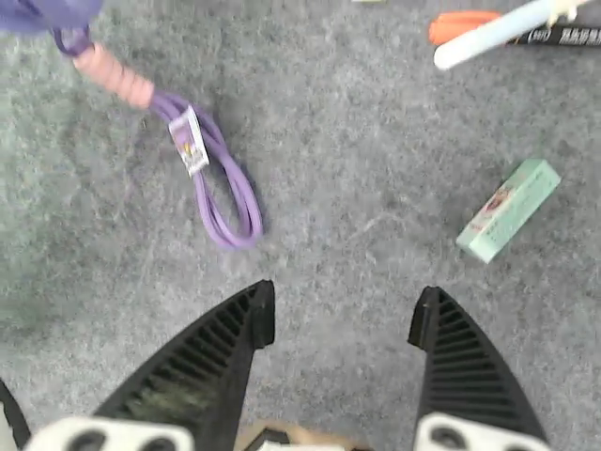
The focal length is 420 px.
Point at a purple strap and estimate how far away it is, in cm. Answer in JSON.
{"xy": [220, 194], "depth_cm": 24.4}
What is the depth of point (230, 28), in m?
0.239
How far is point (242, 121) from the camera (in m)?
0.241
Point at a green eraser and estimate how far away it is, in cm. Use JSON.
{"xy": [509, 209], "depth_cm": 22.5}
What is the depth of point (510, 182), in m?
0.236
